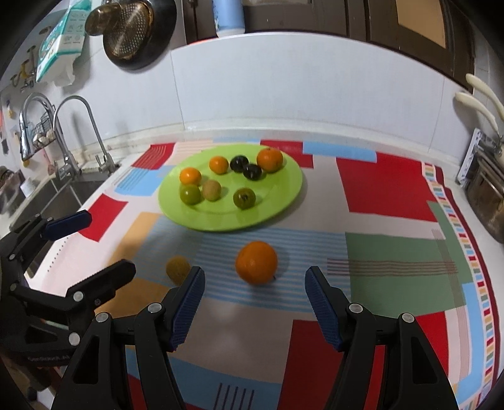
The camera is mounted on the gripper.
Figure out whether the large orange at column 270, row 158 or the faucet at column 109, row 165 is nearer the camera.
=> Comparing the faucet at column 109, row 165 and the large orange at column 270, row 158, the smaller distance from the camera belongs to the large orange.
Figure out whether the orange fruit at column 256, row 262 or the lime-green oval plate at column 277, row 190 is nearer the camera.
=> Comparing the lime-green oval plate at column 277, row 190 and the orange fruit at column 256, row 262, the smaller distance from the camera belongs to the orange fruit.
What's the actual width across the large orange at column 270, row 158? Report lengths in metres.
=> The large orange at column 270, row 158 is roughly 0.040 m across.
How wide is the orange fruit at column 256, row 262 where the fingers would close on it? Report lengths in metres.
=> Measured across, the orange fruit at column 256, row 262 comes to 0.038 m.
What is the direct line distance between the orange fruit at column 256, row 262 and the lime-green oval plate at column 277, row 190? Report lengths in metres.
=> Taking depth into account, the orange fruit at column 256, row 262 and the lime-green oval plate at column 277, row 190 are 0.133 m apart.
